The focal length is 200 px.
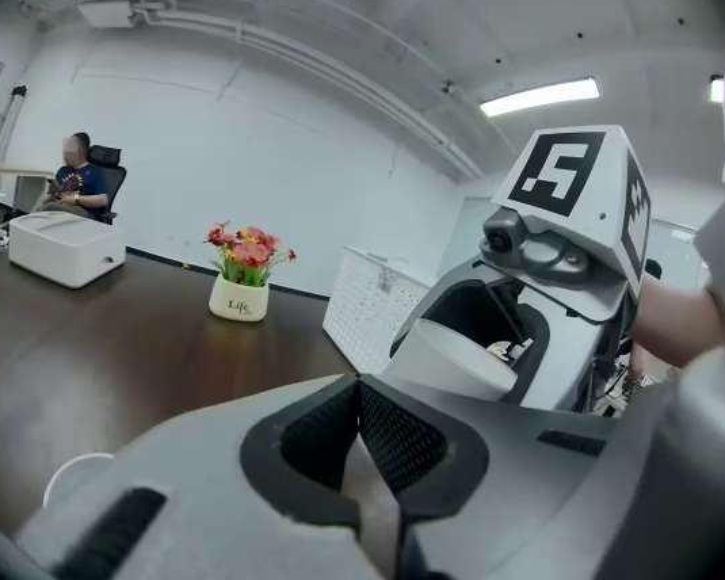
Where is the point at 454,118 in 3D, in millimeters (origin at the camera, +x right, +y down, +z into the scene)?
(1477, -2644, 2422)

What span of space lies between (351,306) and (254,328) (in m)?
0.206

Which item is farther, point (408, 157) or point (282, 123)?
point (408, 157)

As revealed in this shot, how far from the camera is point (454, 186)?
3116 millimetres

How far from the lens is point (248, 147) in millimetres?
1847

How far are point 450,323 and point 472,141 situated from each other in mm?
3942

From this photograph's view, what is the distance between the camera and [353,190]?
2522 mm

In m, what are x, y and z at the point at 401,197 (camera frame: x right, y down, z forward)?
(0.593, -1.371, 2.818)

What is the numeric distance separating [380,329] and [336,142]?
8.961ft

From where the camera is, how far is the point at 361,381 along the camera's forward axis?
4.18 inches

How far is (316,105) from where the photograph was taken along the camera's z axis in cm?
195.2

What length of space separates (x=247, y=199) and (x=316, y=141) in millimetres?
1124

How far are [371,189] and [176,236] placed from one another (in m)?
2.589

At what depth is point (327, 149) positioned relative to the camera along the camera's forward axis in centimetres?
221.6

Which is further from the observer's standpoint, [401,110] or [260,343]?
[401,110]

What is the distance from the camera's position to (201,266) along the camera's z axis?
2.084 meters

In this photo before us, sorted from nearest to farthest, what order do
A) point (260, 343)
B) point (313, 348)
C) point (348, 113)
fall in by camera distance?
point (260, 343) → point (313, 348) → point (348, 113)

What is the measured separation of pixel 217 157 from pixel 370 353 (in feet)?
8.873

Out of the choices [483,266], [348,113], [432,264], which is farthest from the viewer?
[432,264]

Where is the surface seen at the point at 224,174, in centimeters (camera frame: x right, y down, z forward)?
(-159.1, -132.0, 184.6)

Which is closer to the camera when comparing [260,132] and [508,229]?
[508,229]

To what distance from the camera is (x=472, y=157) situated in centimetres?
278.4

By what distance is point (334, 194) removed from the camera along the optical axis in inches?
96.35
